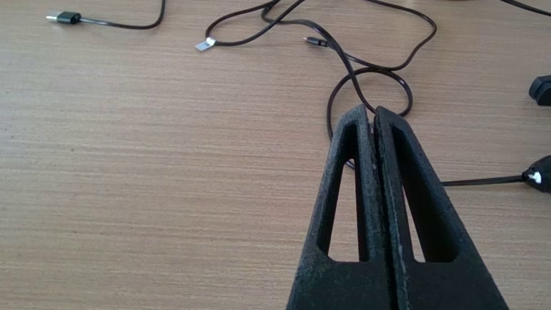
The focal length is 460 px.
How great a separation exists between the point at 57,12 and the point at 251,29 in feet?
0.634

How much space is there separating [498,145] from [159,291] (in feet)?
0.872

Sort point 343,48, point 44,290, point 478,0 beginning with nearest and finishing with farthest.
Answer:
point 44,290 < point 343,48 < point 478,0

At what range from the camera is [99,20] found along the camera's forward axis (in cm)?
46.7

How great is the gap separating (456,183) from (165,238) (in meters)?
0.205

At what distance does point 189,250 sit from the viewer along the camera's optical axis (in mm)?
303

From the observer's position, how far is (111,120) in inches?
14.97

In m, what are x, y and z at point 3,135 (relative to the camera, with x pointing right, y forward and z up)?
(-0.203, 0.375, 0.016)

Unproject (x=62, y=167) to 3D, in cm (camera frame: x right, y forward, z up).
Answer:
(-15.0, 35.3, -0.8)

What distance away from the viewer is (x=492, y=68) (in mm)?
404

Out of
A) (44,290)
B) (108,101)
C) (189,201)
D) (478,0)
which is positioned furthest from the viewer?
(478,0)

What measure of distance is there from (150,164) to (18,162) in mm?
94

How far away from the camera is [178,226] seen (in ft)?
1.032

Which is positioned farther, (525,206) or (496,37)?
(496,37)

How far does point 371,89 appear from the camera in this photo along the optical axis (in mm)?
391

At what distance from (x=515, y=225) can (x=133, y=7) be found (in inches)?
16.01

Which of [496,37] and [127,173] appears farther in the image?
[496,37]

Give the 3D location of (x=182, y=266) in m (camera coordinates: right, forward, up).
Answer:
(-0.055, 0.296, -0.068)

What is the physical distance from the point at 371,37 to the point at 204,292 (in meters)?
0.283

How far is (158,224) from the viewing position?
31.6 cm

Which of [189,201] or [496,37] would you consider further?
[496,37]

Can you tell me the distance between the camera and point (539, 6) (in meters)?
0.461

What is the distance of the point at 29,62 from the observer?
1.413ft
